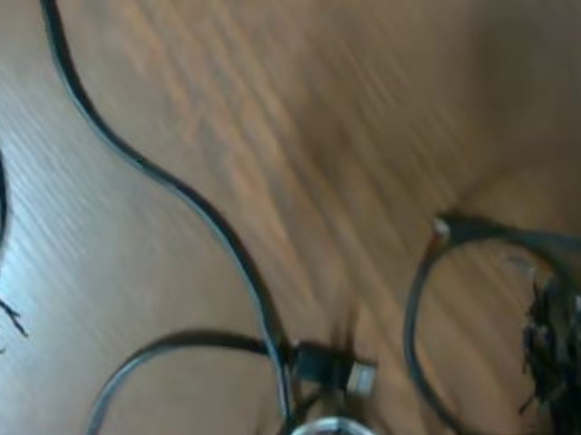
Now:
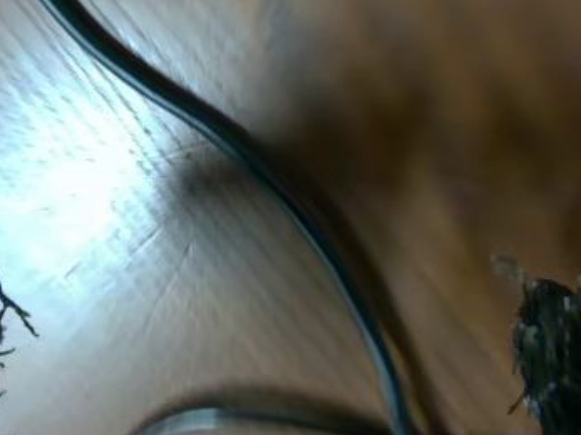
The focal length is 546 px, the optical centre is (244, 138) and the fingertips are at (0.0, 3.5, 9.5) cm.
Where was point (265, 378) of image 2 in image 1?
[206, 324]
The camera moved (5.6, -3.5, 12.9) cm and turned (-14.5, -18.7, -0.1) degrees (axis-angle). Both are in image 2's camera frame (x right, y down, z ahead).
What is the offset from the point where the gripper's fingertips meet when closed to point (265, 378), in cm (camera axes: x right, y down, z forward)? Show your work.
In image 1: (206, 324)
Lens distortion: small
Corrected for the turn = (206, 324) rotated by (14.5, 18.7, 0.1) degrees = (385, 181)
Shift in y = 181 - 378 = -197 px
Pixels from centre = 181 - 138 = 43 px
Depth = (focal length · move down - pixels from centre · move ahead) / shift = (546 · (-3.5) - 43 · 12.9) / (-197) = (-1911 - 554.7) / (-197) = -2465.7 / (-197) = 12.5 cm
Right of the camera = (x - centre x) · depth / focal length = (265 - 244) · 12.5 / 546 = 0.5 cm
Down from the camera = (y - centre y) · depth / focal length = (378 - 138) · 12.5 / 546 = 5.5 cm
From the fingertips = (right, down, depth) - fingertips = (0.5, 5.5, 12.5) - (0.0, 3.5, 9.5) = (0.5, 2.0, 3.0) cm
Is that point where the fingertips would close? no
